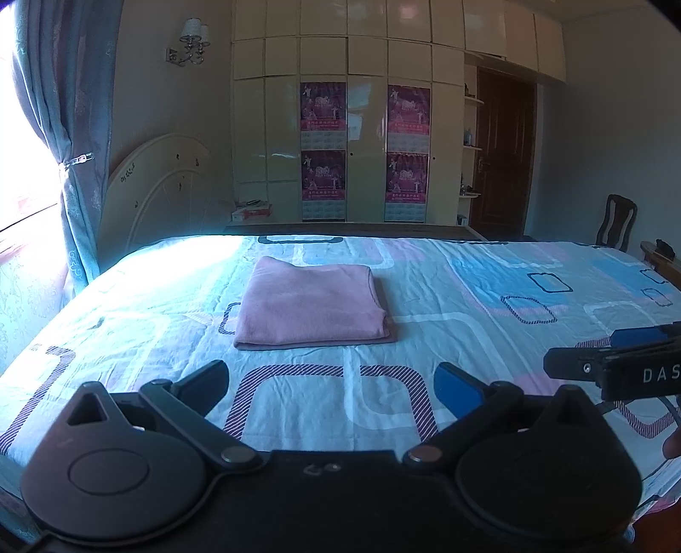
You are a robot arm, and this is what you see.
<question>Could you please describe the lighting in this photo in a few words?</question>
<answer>Bright window at left, dim elsewhere</answer>
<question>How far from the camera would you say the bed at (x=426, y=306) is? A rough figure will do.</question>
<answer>2 feet</answer>
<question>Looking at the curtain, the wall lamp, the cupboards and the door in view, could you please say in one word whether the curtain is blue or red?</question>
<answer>Blue</answer>
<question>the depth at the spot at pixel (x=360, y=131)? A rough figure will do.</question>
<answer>8 feet</answer>
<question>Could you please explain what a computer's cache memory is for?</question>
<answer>Cache memory keeps frequently used data close to the processor so it can be accessed quickly.</answer>
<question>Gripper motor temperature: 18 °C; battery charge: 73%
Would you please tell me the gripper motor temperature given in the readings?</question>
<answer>The gripper motor temperature is 18 °C.</answer>
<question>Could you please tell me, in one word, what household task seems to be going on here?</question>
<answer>Folding</answer>
